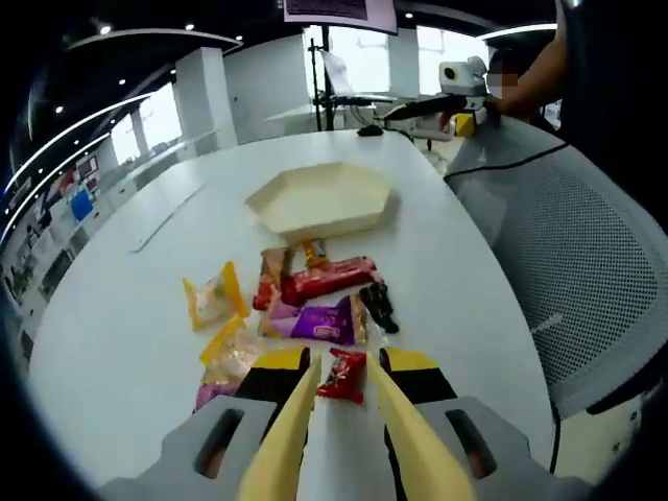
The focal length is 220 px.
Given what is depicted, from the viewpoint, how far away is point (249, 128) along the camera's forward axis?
403.4cm

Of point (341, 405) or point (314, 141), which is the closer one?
point (341, 405)

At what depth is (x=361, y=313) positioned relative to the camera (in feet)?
0.559

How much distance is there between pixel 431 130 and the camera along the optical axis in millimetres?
2272

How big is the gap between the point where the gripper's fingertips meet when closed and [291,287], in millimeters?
81

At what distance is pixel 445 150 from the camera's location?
3.026 m

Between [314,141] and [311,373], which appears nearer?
[311,373]

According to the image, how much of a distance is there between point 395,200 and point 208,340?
30.0 cm

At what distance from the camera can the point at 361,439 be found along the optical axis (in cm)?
10.4

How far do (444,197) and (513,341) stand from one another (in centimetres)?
24.9

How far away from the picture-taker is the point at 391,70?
10.544 feet

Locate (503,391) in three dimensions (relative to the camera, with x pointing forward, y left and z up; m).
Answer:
(0.108, -0.121, -0.105)

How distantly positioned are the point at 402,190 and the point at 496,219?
0.525 ft

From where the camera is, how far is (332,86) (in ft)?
2.404

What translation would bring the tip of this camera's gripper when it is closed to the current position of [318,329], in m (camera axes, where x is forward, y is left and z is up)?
(0.031, 0.015, -0.005)

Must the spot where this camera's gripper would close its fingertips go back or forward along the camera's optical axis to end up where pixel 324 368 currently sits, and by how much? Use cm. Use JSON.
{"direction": "forward", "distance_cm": 2.0}

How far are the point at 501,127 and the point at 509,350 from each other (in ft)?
1.088

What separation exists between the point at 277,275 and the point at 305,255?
43 mm

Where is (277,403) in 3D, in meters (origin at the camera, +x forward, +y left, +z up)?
(0.061, 0.023, -0.052)

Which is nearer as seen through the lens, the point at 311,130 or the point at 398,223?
the point at 398,223

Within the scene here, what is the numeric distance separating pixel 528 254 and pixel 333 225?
0.742 ft

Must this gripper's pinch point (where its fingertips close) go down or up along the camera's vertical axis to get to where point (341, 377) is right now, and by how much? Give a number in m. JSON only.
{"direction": "down", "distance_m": 0.030}

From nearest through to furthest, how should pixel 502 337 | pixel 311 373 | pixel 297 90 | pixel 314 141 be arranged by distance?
1. pixel 311 373
2. pixel 502 337
3. pixel 314 141
4. pixel 297 90

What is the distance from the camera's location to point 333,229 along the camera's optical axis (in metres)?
0.240

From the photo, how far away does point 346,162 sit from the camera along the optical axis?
0.373 meters

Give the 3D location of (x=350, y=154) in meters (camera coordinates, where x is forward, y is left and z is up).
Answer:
(0.515, -0.017, 0.246)

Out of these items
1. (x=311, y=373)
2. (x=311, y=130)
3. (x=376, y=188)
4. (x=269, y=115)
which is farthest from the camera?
(x=269, y=115)
